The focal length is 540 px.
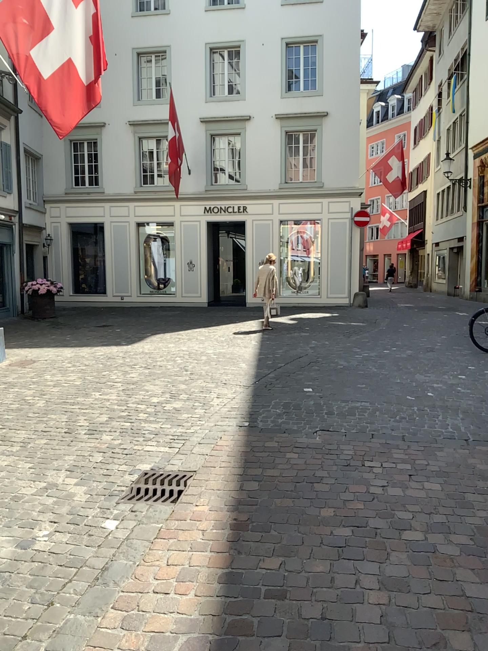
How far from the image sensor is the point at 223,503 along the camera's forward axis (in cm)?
327

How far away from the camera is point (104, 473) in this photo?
3.79 metres

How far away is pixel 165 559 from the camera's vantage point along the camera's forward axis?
2.67 meters

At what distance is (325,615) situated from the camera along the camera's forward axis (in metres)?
2.20

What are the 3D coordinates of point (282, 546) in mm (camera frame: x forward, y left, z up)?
(2736, -187, -1122)

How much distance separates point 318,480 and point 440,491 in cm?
75

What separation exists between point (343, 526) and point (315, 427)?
72.3 inches

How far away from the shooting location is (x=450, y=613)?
7.26 feet

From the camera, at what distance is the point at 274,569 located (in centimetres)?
253

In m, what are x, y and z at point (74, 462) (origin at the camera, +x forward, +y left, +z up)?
(3.97, 1.25, -1.02)

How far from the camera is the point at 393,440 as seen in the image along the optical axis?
4.39 meters

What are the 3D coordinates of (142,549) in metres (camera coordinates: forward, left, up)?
(2.79, 0.53, -1.16)

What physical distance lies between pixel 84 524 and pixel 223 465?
1142 millimetres

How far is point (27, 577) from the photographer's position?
8.30ft

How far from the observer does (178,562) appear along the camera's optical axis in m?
2.64
